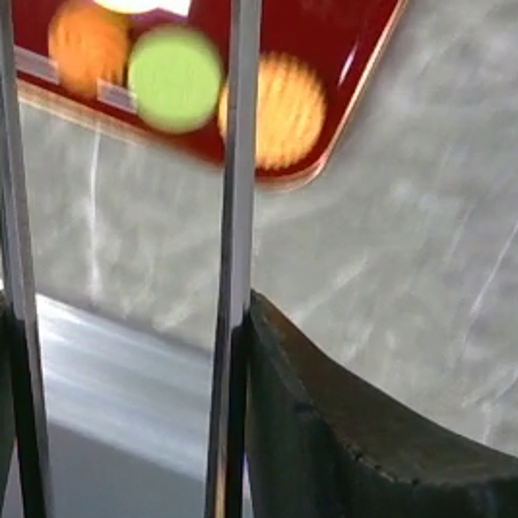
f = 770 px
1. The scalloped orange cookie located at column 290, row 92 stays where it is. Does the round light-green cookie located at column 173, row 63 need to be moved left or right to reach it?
right
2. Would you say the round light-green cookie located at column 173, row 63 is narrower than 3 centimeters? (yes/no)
no
